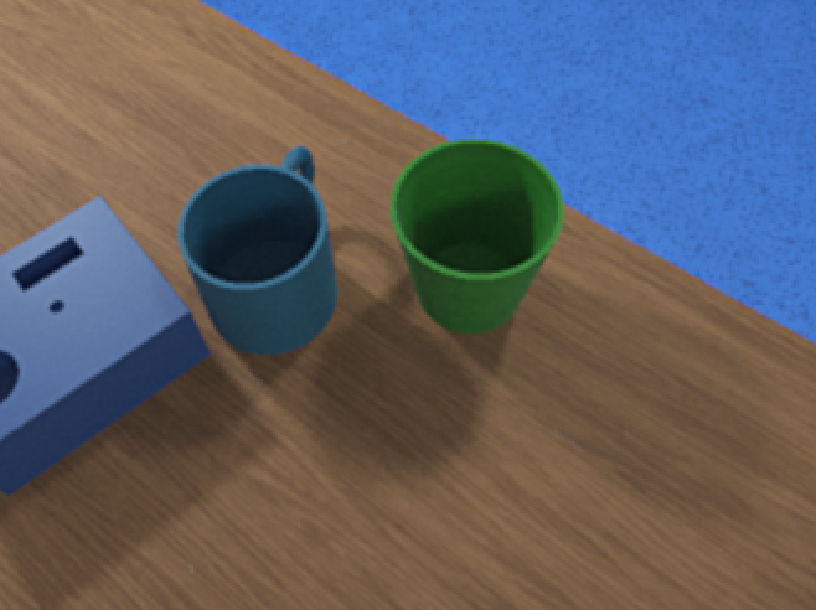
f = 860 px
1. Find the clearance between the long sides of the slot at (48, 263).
0.016 m
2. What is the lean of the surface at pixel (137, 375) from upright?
0 deg
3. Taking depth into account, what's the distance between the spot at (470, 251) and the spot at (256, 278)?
0.135 m
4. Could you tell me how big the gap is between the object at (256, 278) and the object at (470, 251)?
0.036 m
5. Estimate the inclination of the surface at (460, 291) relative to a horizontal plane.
81 deg
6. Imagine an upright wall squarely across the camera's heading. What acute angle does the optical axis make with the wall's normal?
61 deg
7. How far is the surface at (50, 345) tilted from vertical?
90 deg
